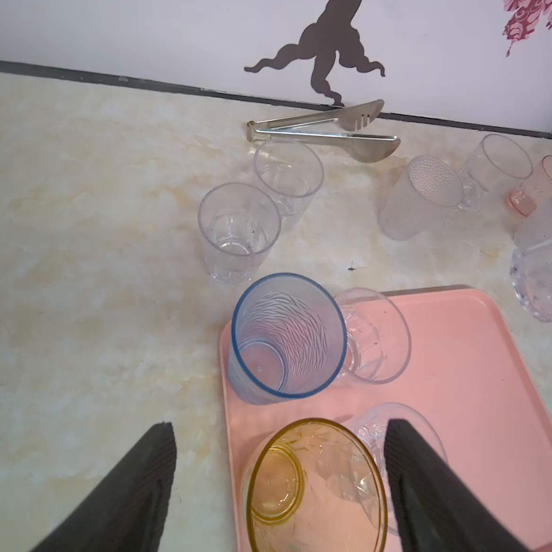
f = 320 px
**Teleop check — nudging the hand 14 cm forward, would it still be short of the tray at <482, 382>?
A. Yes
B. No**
A.

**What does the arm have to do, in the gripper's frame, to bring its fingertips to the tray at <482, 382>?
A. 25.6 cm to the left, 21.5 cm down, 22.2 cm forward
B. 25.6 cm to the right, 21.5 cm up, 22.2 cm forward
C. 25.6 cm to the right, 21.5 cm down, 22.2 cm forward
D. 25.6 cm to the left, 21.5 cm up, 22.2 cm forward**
C.

